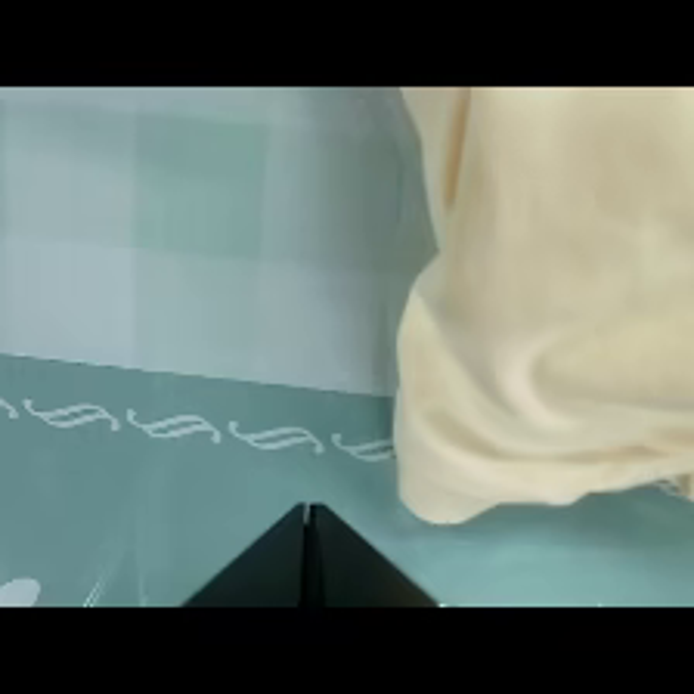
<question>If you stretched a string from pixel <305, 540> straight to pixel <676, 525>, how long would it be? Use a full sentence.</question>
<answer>The distance from pixel <305, 540> to pixel <676, 525> is 166 mm.</answer>
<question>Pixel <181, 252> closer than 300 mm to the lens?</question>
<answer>Yes.</answer>
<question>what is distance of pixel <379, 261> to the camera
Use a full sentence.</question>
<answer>The distance from the camera to pixel <379, 261> is 236 mm.</answer>
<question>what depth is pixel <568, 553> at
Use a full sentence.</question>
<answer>The camera is separated from pixel <568, 553> by 270 mm.</answer>
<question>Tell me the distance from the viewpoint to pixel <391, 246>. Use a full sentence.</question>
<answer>The distance from the camera to pixel <391, 246> is 234 mm.</answer>
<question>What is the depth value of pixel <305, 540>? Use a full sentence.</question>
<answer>Pixel <305, 540> has a depth from the camera of 172 mm.</answer>
